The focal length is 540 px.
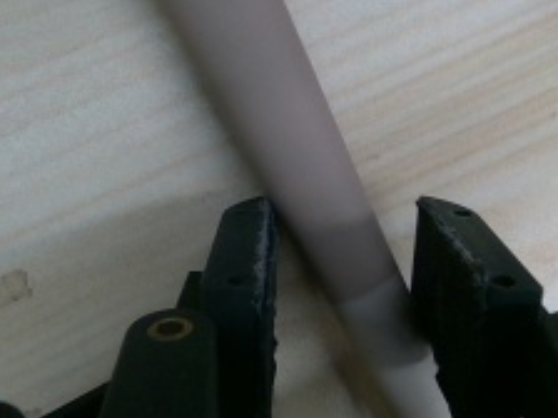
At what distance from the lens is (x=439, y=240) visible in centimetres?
8.5

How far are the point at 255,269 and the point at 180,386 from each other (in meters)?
0.020

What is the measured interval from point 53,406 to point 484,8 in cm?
12.5

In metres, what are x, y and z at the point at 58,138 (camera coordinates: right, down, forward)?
(-0.044, -0.014, 0.109)

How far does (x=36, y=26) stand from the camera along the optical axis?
0.110m

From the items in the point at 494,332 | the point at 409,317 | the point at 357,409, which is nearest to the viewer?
the point at 494,332

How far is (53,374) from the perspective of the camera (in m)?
0.107

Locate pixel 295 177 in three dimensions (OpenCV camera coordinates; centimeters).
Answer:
(0.3, -0.5, 9.1)

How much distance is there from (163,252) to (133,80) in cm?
3.6

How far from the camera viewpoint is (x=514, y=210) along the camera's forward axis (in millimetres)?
120

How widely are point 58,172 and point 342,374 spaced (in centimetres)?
7.1

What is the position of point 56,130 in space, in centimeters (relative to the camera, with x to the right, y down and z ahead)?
(-4.4, -1.6, 10.9)

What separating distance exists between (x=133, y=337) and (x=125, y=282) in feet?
0.145

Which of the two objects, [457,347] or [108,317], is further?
[108,317]

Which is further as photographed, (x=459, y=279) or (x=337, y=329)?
(x=337, y=329)

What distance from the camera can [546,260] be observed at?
12.1 centimetres

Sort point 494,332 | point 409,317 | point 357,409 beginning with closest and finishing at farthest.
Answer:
point 494,332 < point 409,317 < point 357,409

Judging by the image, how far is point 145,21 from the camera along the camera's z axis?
11.3 cm

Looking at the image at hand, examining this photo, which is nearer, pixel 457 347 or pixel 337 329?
pixel 457 347

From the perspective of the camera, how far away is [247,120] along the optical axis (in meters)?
0.092

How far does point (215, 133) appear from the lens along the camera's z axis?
0.113 meters

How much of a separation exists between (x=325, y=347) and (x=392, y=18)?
7.3 cm

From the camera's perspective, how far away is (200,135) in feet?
0.369
